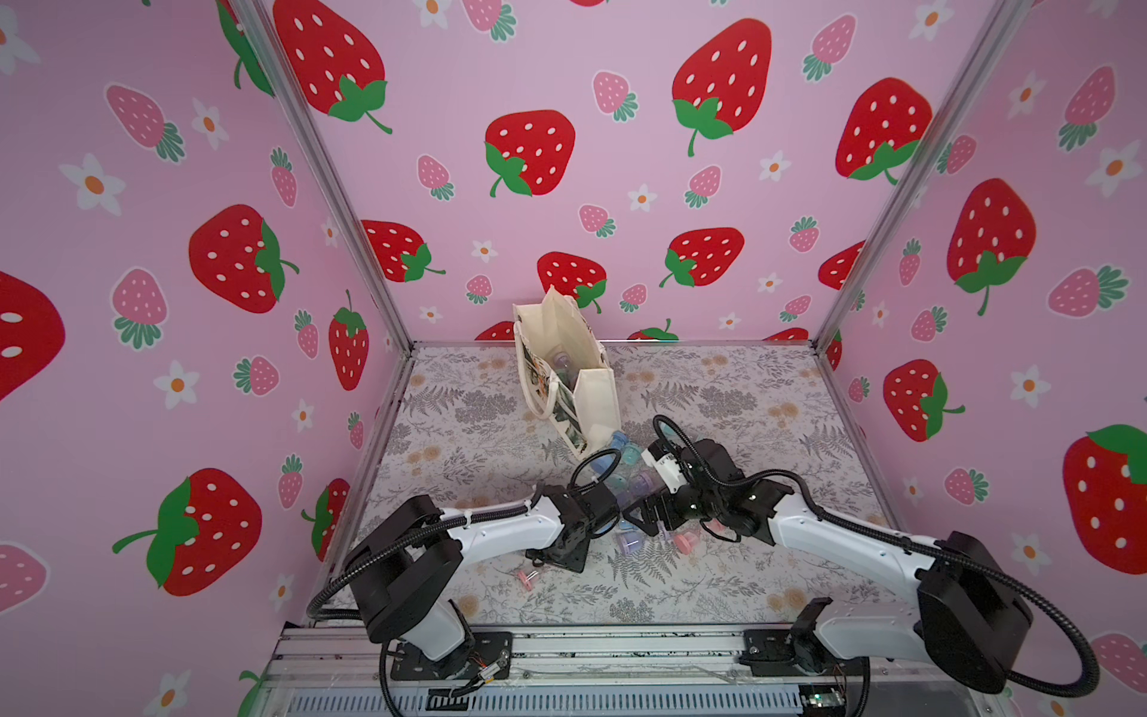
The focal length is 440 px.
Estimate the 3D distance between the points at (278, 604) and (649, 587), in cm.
66.6
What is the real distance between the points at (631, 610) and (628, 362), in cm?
62.0
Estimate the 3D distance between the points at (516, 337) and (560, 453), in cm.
28.7
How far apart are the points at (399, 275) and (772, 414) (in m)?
0.998
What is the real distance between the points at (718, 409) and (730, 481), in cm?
47.9
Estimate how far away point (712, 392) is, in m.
1.134
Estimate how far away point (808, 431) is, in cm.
105.8
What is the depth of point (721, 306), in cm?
118.7
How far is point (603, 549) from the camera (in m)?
0.872
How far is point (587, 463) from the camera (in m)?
0.826
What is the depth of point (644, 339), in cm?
127.5
